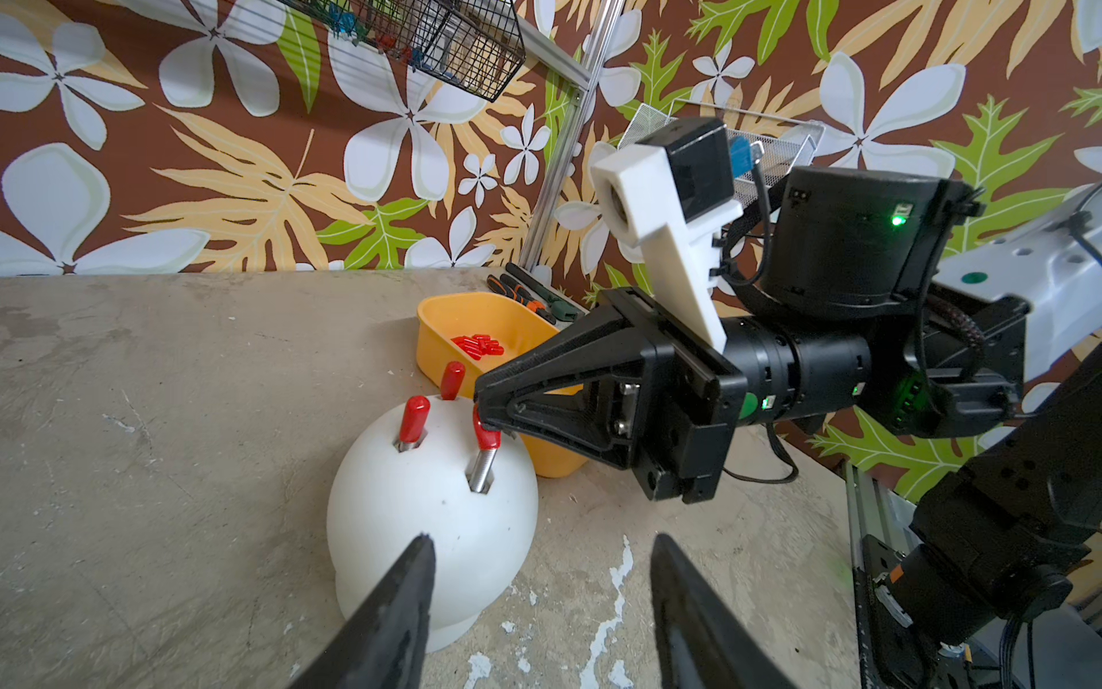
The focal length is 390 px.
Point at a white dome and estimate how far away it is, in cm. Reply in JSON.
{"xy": [429, 513], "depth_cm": 17.4}
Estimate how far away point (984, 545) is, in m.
0.316
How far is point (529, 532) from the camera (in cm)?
20.1
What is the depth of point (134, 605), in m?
0.192
